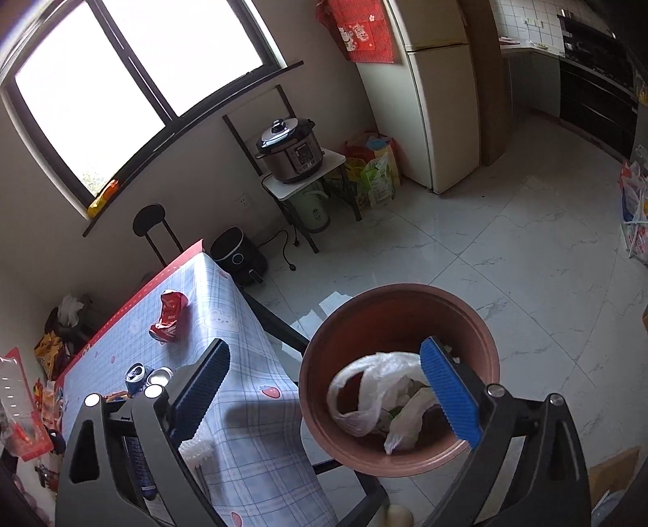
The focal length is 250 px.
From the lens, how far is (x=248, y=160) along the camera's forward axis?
1.29m

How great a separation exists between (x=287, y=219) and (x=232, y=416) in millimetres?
1475

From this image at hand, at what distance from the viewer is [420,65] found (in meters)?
0.74

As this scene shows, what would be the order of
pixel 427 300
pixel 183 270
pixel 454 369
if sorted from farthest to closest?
pixel 183 270 → pixel 427 300 → pixel 454 369

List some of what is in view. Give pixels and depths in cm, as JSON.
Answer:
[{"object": "air fryer", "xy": [239, 256], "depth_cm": 131.5}, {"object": "fridge", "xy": [438, 93], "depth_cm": 86.8}, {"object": "white plastic bag", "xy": [377, 397], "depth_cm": 28.6}, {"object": "rice cooker", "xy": [292, 150], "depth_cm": 98.9}, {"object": "black stool", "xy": [152, 223], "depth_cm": 101.8}, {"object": "brown round bin", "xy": [466, 324], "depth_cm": 28.6}]

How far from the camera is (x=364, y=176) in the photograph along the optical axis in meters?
1.30

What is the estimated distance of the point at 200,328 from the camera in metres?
0.37

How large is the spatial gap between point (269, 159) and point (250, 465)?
1.11 m

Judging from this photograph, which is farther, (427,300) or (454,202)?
(454,202)

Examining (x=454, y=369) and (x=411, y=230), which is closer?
(x=454, y=369)

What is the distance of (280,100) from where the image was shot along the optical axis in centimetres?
114.8

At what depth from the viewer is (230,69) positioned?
3.353 ft

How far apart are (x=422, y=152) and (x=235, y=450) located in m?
1.43

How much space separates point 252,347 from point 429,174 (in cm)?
131.9

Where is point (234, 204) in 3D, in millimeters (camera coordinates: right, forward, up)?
(-534, 1407, 395)

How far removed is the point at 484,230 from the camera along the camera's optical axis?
3.590ft

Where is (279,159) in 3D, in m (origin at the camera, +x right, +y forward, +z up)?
(-0.194, 1.028, 0.489)

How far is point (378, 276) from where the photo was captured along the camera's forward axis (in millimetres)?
1193
